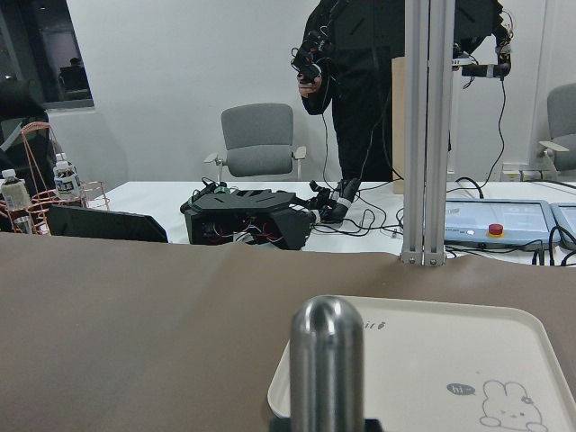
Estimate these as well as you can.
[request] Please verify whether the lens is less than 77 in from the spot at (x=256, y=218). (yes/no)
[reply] Yes
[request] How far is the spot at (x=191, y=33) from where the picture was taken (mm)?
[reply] Somewhere near 2639 mm.
